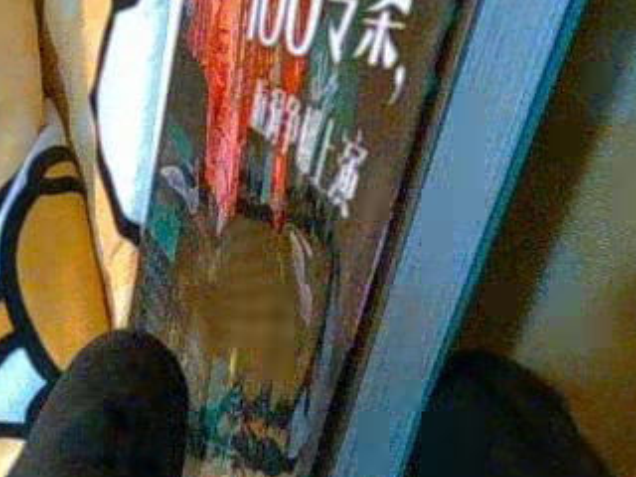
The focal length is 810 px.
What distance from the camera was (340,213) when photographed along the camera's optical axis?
87 millimetres

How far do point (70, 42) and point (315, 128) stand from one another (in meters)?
0.197

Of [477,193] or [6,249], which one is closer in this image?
[477,193]

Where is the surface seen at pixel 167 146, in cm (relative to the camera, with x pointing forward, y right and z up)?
(18.6, -3.5, 2.1)

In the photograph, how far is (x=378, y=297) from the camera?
80mm

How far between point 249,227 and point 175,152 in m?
0.062

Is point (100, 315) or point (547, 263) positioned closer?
point (547, 263)

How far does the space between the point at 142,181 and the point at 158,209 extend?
0.135ft

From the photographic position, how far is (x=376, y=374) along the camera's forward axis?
8.3 centimetres

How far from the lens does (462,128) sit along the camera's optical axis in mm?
75

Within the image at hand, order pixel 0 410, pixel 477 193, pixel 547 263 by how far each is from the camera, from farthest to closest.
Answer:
pixel 0 410 → pixel 547 263 → pixel 477 193

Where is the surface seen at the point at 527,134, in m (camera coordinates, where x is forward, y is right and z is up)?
(0.077, 0.019, 0.009)

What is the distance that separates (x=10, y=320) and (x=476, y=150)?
202mm

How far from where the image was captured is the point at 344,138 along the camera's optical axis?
88 millimetres

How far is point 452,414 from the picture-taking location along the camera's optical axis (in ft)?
0.284

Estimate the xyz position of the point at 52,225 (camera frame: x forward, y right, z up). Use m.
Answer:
(0.252, -0.085, 0.004)

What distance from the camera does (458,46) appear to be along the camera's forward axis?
0.240ft

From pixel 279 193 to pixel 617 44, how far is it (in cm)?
4.4

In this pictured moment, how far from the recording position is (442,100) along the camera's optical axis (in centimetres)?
7.4

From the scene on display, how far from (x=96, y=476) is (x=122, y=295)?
0.608 ft

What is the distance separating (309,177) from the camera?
9.8cm

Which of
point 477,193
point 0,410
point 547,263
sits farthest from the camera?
point 0,410

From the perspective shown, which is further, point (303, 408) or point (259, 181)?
point (259, 181)
